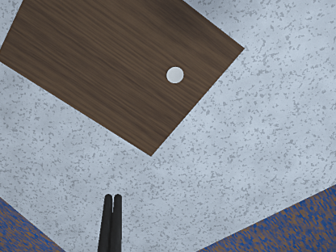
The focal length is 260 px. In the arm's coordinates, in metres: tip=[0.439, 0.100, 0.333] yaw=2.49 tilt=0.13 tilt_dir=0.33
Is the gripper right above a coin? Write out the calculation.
Coin: at (174, 74)
Spot straight below the gripper: (137, 64)
Error right in the picture ≈ 0.057 m
Error up in the picture ≈ -0.013 m
Picture right, in the arm's axes = (cos(yaw), sin(yaw)) = (cos(2.49), sin(2.49)) = (-0.795, 0.606)
Picture up, in the arm's axes = (-sin(yaw), cos(yaw)) = (-0.606, -0.795)
Move = error right · picture right + error up · picture up = 0.057 · (-0.795, 0.606) + (-0.013) · (-0.606, -0.795) = (-0.037, 0.045) m
Goal = tip + move = (0.439, 0.100) + (-0.037, 0.045) = (0.402, 0.145) m
Length of the move = √((-0.037)² + 0.045²) = 0.058 m
Lined up (within 0.02 m)? 0.058 ≥ 0.02, so no
